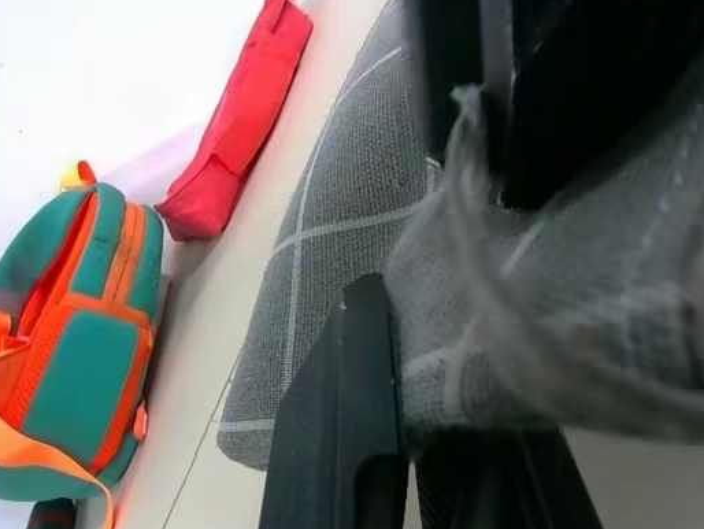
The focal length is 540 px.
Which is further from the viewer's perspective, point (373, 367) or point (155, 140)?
point (155, 140)

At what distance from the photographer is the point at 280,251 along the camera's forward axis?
0.410 feet

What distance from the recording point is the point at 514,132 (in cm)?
6.2

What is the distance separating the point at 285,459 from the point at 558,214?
43 millimetres

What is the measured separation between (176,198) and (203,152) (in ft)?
0.142

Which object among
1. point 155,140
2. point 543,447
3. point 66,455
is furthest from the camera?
point 155,140

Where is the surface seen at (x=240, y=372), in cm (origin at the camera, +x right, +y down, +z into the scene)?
(-2.4, 2.4, 11.9)

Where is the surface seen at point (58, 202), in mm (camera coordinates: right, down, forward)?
(-255, -54, 467)

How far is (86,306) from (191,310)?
84 millimetres

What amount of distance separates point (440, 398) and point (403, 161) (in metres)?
0.057

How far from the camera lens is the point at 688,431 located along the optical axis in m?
0.063

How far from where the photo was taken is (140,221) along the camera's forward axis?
0.441 m

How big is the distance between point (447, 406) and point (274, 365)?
0.174ft

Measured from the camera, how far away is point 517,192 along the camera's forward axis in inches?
2.67

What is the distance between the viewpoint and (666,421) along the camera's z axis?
63 millimetres

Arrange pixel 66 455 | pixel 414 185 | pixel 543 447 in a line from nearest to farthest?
1. pixel 543 447
2. pixel 414 185
3. pixel 66 455

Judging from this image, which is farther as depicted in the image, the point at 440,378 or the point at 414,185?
the point at 414,185

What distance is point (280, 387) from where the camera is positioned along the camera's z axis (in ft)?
0.349

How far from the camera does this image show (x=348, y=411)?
0.203ft

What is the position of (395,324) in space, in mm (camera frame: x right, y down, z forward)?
(6, 8, 72)

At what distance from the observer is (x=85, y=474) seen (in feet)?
1.174

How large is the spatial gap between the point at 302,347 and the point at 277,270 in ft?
0.072
